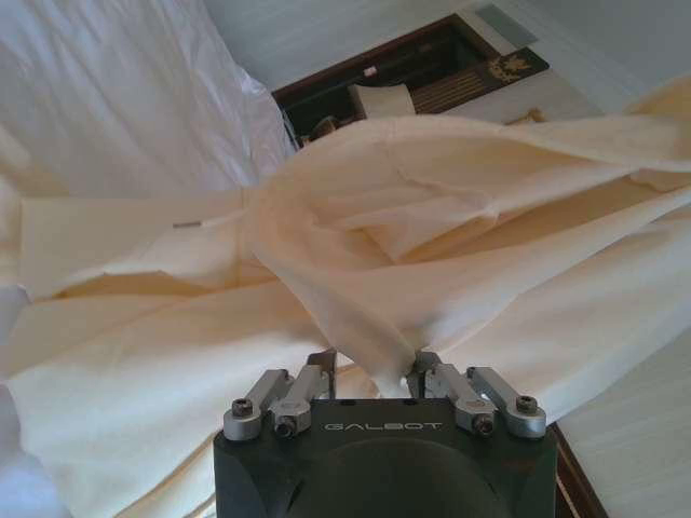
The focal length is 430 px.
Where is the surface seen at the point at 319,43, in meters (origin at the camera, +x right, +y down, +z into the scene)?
(-0.230, -1.766, 3.396)

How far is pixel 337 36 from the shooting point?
338.6 cm

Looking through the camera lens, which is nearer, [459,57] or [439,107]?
[439,107]

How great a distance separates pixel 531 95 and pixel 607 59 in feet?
1.492

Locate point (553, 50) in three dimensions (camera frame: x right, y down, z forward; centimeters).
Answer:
(134.7, -140.2, 277.0)

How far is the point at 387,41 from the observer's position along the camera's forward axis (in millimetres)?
3498

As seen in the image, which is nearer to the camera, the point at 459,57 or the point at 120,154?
the point at 120,154

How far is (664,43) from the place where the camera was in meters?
2.085

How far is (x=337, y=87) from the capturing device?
3.542m

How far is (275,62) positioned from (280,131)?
2.332 metres

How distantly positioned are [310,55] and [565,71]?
191.8cm

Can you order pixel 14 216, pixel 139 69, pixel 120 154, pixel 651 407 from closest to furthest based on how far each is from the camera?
pixel 14 216 < pixel 120 154 < pixel 139 69 < pixel 651 407

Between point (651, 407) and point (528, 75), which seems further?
point (528, 75)

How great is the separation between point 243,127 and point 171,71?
17.79 inches

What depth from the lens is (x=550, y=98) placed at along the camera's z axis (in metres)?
2.542

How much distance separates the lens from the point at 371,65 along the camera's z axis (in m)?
3.487

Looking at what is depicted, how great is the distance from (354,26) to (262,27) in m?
0.720

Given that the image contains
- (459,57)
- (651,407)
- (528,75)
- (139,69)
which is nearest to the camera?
(139,69)

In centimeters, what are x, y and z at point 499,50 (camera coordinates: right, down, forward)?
(107.1, -151.2, 299.0)

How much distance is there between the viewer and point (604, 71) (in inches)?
98.02

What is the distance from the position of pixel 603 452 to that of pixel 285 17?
3349 millimetres

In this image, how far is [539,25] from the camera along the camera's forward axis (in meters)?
2.958

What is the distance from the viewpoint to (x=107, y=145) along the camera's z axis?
1.610 feet
